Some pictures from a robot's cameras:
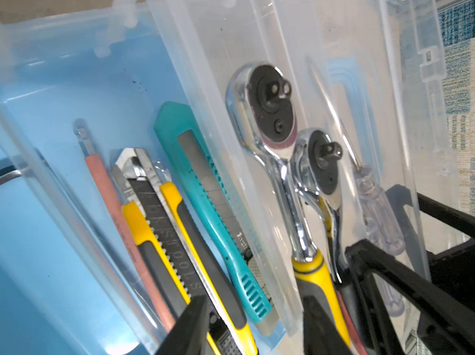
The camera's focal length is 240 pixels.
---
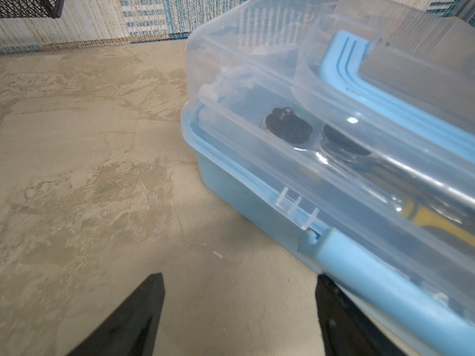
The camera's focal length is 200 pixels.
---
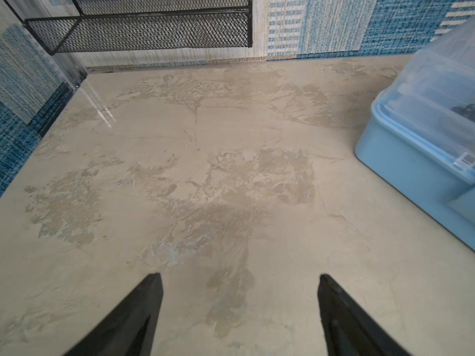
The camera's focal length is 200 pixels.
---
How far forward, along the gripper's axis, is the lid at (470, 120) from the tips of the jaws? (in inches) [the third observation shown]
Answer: approximately 3.8 inches
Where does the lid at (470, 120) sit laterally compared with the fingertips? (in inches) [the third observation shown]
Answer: 7.4 inches to the right
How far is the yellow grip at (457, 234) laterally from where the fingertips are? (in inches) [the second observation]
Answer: 3.8 inches to the right
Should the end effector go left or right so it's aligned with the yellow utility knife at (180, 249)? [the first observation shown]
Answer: left
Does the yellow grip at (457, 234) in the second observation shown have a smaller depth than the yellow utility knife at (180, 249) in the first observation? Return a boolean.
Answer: true
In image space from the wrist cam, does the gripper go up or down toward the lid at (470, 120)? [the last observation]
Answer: up
